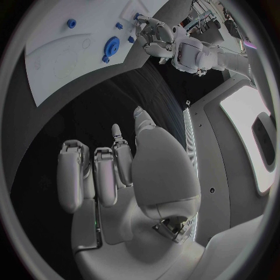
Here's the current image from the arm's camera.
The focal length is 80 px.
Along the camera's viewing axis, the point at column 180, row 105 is 283 cm out.
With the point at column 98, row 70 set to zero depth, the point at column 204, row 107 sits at 168 cm.
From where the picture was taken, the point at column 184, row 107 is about 280 cm away.
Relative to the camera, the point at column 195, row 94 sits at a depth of 238 cm.
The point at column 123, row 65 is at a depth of 37 cm.
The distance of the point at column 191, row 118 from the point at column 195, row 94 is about 95 cm.
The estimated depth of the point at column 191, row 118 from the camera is 220 cm.
